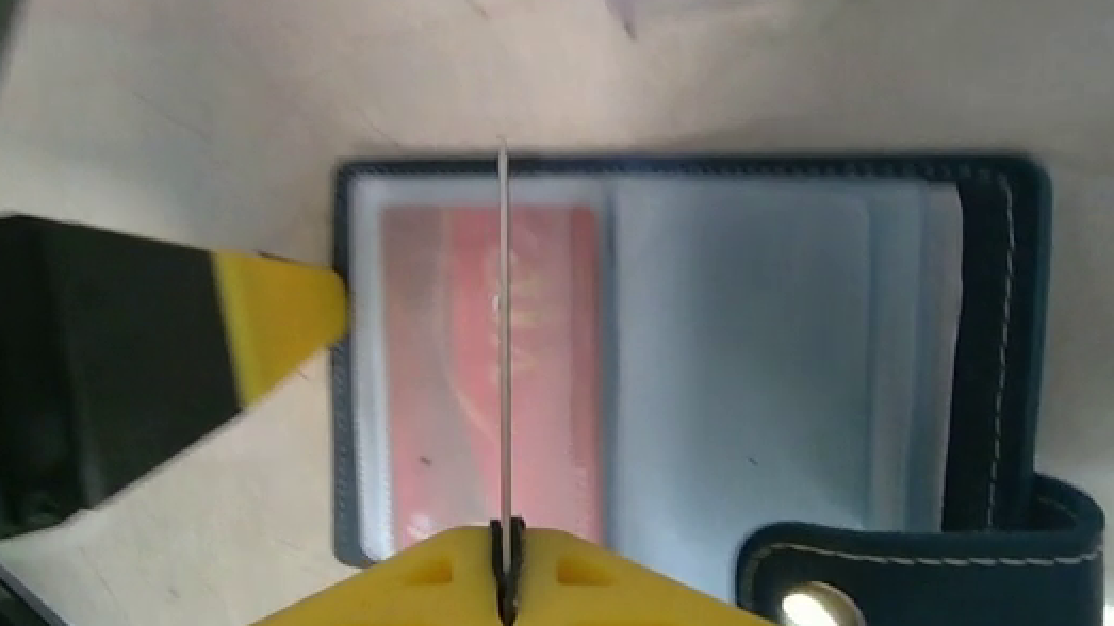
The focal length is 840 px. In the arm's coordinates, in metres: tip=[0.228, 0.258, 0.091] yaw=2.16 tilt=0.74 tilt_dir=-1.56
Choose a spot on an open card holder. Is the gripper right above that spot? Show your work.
Open card holder: pixel (1010, 346)
Going straight down, the gripper lands at: (748, 431)
Gap right in the picture ≈ 0.039 m
Gap up in the picture ≈ 0.019 m
Picture right, in the arm's axes = (cos(yaw), sin(yaw)) = (cos(2.16), sin(2.16)) = (-0.556, 0.831)
Picture up, in the arm's axes = (-sin(yaw), cos(yaw)) = (-0.831, -0.556)
Move = gap right × picture right + gap up × picture up = 0.039 × (-0.556, 0.831) + 0.019 × (-0.831, -0.556) = (-0.037, 0.022) m
Target = tip + move = (0.228, 0.258) + (-0.037, 0.022) = (0.191, 0.280) m
Length of the move = √((-0.037)² + 0.022²) = 0.043 m
Lined up (within 0.02 m)? 0.043 ≥ 0.02, so no
